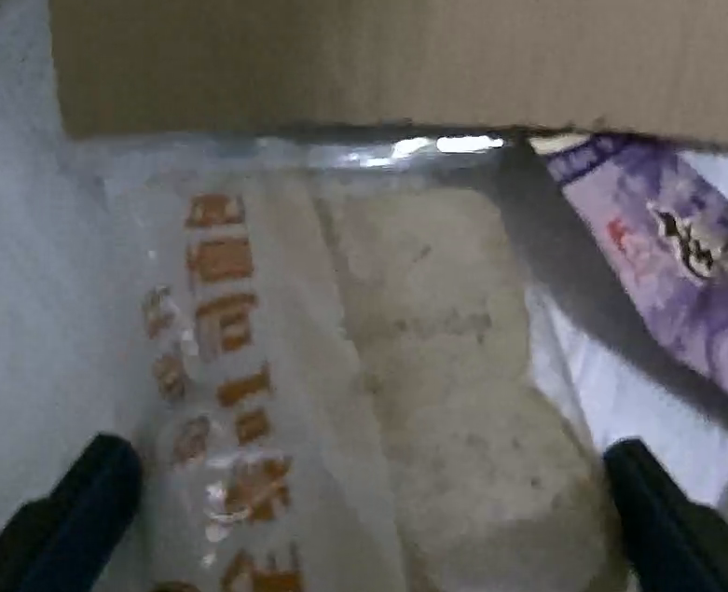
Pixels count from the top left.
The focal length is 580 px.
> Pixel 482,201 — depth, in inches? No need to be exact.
About 5 in.
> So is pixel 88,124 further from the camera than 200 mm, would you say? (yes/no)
No
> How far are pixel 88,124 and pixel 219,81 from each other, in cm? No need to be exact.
Around 3 cm, point to point.
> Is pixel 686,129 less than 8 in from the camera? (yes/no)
Yes
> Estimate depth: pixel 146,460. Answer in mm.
Depth: 98 mm.
